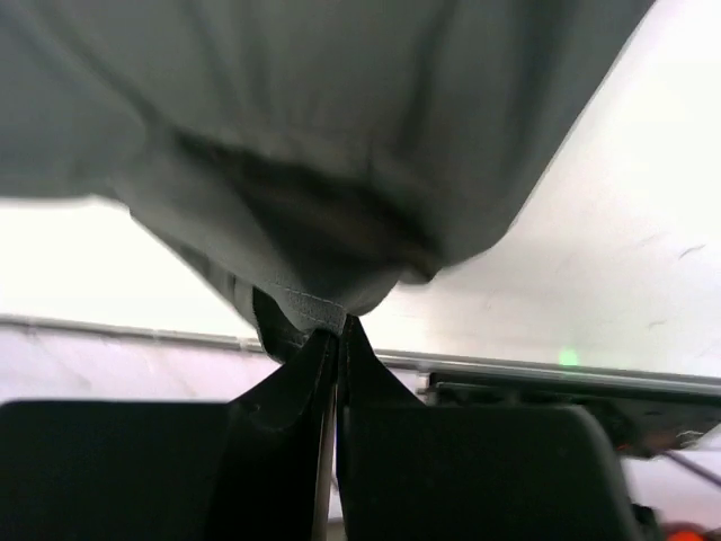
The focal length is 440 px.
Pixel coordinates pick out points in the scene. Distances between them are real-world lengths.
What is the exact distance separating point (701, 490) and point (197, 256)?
490 mm

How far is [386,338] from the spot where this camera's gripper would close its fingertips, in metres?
0.136

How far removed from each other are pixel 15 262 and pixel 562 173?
0.307 m

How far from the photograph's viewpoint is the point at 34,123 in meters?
0.191

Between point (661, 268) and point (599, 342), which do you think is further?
point (599, 342)

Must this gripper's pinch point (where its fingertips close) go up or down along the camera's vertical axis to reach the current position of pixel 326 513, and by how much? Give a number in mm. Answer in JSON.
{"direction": "down", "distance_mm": 26}

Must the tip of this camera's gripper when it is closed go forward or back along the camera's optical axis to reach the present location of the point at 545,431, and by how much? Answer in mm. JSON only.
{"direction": "back", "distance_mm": 117}

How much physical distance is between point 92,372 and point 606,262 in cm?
38.2

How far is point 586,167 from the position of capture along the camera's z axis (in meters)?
0.175

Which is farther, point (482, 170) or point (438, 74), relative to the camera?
point (482, 170)

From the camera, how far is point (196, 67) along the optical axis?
0.551 ft

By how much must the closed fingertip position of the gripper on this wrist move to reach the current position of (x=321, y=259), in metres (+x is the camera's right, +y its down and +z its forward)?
(-0.010, -0.024, 0.030)

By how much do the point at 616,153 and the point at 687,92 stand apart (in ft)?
0.092

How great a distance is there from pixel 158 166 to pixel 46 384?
311 millimetres

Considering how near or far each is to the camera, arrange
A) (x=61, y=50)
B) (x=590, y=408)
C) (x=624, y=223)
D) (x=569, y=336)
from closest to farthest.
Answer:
(x=61, y=50) < (x=624, y=223) < (x=569, y=336) < (x=590, y=408)

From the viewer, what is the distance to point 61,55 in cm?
17.1

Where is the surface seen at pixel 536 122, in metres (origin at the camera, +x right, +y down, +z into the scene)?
(0.065, -0.058, 0.163)

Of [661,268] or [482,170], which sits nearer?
[482,170]

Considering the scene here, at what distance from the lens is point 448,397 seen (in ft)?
1.040

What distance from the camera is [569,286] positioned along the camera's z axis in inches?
8.95

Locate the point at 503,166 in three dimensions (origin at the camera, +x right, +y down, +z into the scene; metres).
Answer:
(0.058, -0.045, 0.179)

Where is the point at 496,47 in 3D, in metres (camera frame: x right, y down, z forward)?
(0.046, -0.078, 0.148)

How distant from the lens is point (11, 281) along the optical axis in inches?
11.07

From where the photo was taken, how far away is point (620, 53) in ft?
0.468

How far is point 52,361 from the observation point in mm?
355

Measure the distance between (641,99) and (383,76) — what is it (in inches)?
3.60

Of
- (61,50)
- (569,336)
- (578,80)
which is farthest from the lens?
(569,336)
